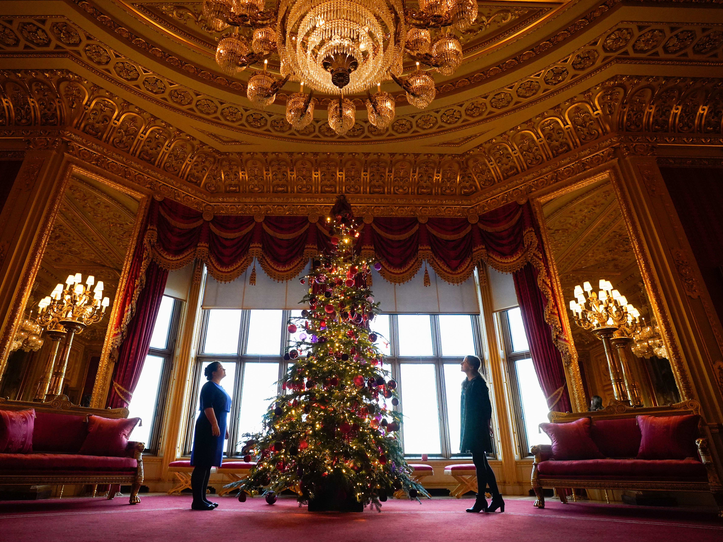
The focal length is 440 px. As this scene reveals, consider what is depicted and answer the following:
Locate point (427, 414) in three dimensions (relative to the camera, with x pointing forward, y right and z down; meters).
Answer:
(6.55, 0.97, 2.10)

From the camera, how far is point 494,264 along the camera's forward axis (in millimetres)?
6065

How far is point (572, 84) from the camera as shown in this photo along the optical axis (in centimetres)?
531

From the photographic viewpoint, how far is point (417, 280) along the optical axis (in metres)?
6.95

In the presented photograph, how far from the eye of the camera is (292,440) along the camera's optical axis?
3559mm

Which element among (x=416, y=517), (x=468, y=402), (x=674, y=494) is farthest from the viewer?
(x=674, y=494)

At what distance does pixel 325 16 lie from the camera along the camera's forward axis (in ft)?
10.5

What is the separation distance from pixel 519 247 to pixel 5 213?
20.0 feet

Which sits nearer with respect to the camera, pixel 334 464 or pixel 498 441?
pixel 334 464

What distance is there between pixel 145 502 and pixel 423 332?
438cm

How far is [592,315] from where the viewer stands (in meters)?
5.56

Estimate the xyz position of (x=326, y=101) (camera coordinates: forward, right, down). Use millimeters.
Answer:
(5760, -456, -2207)

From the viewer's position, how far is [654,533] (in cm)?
247

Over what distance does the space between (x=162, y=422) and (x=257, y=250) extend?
2686 mm

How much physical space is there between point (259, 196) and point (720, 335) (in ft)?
18.4

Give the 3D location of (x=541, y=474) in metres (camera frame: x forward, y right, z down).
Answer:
(4.06, 1.61, 1.83)

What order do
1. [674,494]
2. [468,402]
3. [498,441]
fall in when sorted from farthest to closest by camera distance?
[498,441], [674,494], [468,402]

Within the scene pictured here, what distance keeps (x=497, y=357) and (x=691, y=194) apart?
3032 mm

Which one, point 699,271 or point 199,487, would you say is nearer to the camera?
point 199,487

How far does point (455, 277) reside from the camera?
20.1 feet

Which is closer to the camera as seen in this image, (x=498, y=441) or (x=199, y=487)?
(x=199, y=487)

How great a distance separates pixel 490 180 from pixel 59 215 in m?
6.04

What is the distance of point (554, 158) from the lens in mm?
5913
